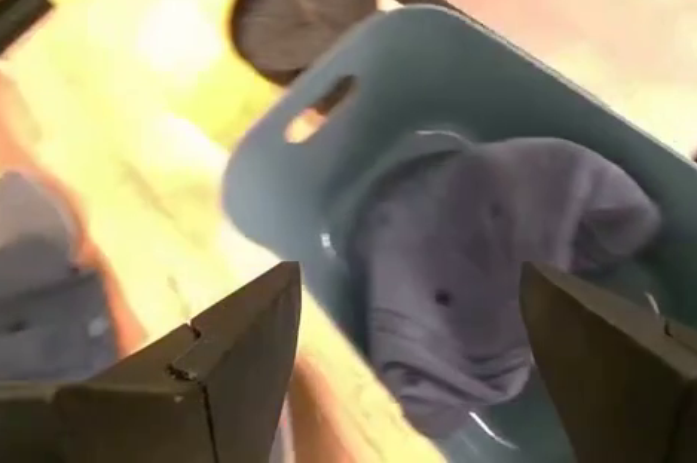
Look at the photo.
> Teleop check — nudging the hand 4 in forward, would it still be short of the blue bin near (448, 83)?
Yes
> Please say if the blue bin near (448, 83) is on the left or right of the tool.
Right
